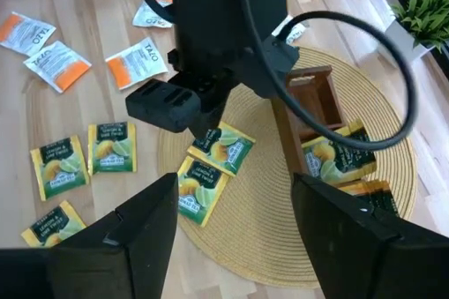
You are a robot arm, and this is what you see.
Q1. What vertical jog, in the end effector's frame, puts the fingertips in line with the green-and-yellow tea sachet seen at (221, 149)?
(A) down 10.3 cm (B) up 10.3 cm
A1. A

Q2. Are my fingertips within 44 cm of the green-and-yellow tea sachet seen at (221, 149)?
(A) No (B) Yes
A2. B

